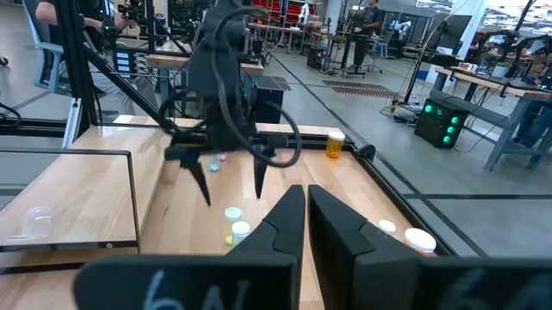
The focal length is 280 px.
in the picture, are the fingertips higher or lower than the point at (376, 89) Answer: lower
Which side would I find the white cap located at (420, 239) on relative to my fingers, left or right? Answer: right
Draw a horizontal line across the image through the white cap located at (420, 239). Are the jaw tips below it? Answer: no
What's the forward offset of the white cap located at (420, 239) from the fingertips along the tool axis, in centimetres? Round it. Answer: 26
